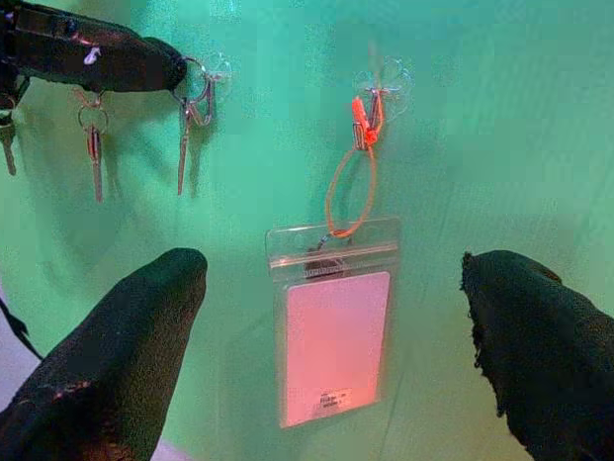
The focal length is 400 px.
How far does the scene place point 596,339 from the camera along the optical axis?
0.211ft

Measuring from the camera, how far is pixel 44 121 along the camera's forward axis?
27.3 cm

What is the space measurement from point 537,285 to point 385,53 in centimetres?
11.0

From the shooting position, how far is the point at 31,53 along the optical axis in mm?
171

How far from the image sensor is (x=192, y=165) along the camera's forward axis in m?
0.22

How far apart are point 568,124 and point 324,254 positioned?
10.2 centimetres

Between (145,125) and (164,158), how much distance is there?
0.02 metres

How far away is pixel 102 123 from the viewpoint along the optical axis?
0.25 m

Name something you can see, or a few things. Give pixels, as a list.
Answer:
- clear hook [217,68]
- clear card holder [333,346]

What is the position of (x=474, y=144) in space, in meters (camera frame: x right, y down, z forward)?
(0.063, -0.032, 0.150)

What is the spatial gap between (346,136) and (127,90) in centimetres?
11.2

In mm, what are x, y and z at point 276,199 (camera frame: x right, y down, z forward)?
(-15, -16, 202)

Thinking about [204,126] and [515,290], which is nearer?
[515,290]

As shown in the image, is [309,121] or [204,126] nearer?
[309,121]

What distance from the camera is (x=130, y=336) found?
0.07 metres

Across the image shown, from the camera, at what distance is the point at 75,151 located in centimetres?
26.9

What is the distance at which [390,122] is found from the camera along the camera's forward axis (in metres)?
0.16

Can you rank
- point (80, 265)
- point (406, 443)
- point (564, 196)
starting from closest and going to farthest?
point (564, 196) < point (406, 443) < point (80, 265)
